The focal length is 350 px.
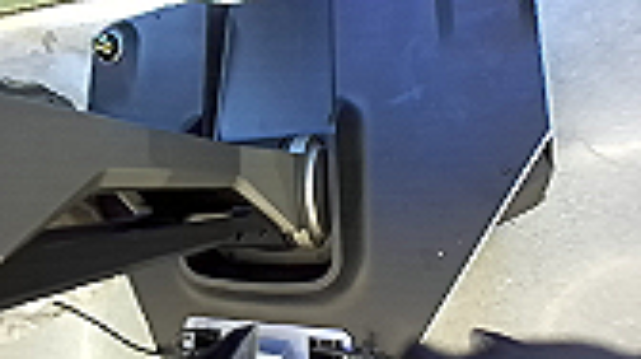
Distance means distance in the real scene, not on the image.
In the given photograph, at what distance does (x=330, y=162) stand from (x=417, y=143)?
4.03 inches

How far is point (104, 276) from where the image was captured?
0.581 ft

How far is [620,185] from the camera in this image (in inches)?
22.52

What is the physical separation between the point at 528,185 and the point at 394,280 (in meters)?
0.177

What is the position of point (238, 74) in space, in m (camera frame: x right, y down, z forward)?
(-0.123, -0.159, 0.523)

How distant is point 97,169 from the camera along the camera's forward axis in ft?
0.511

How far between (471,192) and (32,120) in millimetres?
358

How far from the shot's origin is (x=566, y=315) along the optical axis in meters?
0.585

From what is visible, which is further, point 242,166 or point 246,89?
point 246,89

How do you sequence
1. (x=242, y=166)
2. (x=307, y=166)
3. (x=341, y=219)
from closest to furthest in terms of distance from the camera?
(x=242, y=166)
(x=307, y=166)
(x=341, y=219)

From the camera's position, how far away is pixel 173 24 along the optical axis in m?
0.533

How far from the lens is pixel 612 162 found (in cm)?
57.6

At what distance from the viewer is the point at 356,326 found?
1.247 ft

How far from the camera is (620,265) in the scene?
22.35 inches

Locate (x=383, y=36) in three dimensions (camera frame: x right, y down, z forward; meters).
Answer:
(0.077, -0.173, 0.416)

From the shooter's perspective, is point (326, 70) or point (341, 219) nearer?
point (341, 219)

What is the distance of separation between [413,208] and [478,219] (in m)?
0.066

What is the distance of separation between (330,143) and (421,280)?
0.176 m

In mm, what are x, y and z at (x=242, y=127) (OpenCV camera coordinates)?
(-113, -75, 504)

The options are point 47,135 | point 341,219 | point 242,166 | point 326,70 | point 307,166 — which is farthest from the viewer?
point 326,70

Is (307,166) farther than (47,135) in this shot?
Yes

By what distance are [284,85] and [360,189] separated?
0.200m

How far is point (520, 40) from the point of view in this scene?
371 millimetres
